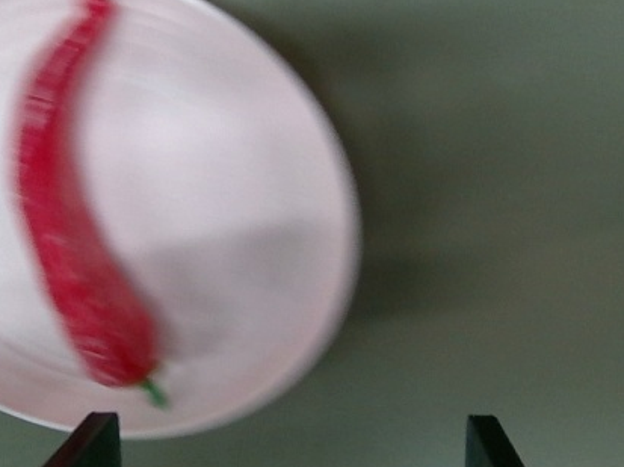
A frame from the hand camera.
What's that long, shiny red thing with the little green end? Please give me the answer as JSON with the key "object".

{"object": "chili pepper"}

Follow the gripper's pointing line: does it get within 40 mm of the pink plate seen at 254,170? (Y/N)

N.

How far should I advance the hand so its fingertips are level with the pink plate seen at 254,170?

62 mm.

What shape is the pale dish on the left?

The dish is round, though part of it is cut off by the edge of the photo.

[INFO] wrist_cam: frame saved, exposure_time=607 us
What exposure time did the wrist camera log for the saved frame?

The logged exposure time was 607 us.

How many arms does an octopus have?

An octopus has eight arms.

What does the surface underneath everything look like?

Plain, smooth, greyish green

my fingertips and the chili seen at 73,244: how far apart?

111 mm.

